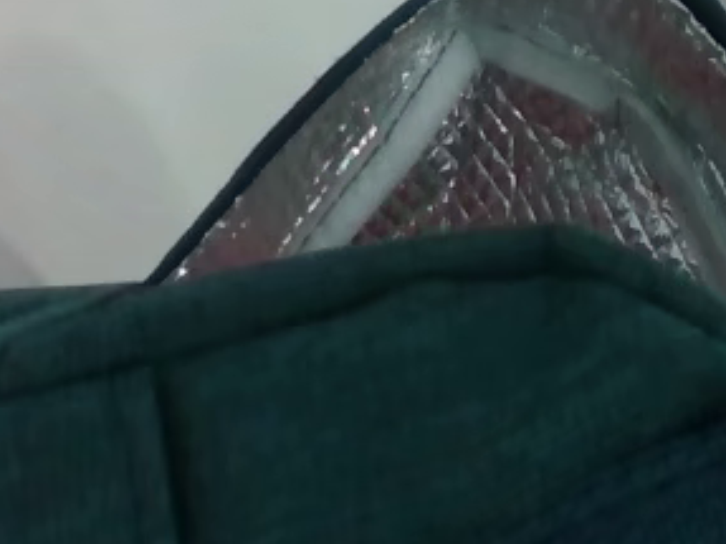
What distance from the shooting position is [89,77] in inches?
17.54

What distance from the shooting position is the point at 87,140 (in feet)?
1.42

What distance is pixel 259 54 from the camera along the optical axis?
547mm

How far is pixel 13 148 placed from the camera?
1.317 feet

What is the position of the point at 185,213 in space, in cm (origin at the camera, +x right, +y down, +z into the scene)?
(-5.3, -1.8, 46.4)

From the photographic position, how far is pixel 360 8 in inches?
25.55

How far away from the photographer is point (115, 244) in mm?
425

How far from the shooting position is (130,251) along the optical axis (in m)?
0.43

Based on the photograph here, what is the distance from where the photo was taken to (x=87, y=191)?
42.4cm

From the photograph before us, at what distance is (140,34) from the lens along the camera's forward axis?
47.9 centimetres
